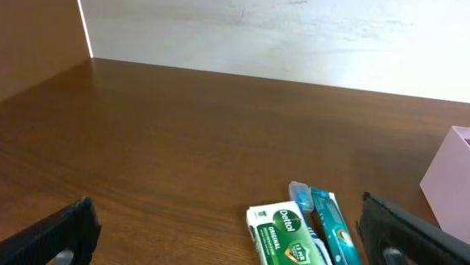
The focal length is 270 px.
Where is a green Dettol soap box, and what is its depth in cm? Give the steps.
Position in the image: (285, 246)
Edges: (256, 246), (306, 229)
Apparent size = √((306 − 256)² + (246 − 229)²) = 53 px
True size ≈ 5.1 cm
Distance from the camera = focal length × true size ÷ apparent size = 270 × 5.1 ÷ 53 = 26.0 cm
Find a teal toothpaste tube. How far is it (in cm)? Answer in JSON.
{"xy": [343, 249], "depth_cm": 25.0}
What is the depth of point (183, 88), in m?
0.59
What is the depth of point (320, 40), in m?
0.57
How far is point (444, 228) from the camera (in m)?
0.28
